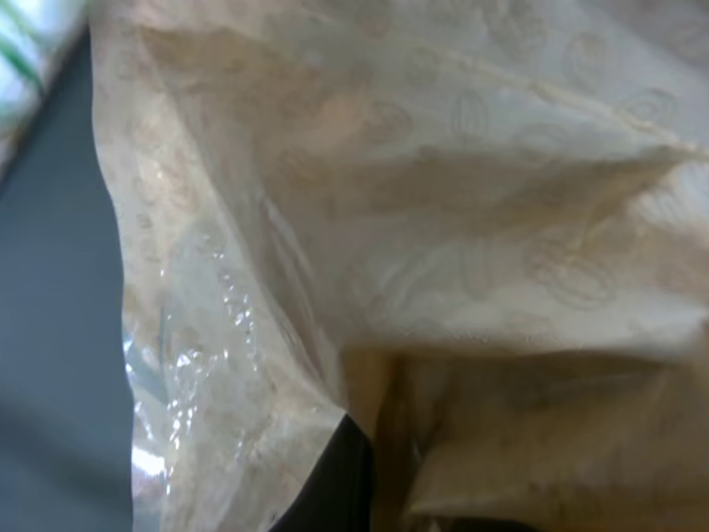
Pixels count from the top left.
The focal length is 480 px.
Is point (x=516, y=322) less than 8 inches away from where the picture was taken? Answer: Yes.
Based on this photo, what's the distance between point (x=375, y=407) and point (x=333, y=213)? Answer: 1.7 inches.
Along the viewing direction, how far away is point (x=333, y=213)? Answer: 4.3 inches.
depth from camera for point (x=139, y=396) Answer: 5.3 inches.
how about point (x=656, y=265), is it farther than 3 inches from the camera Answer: Yes.
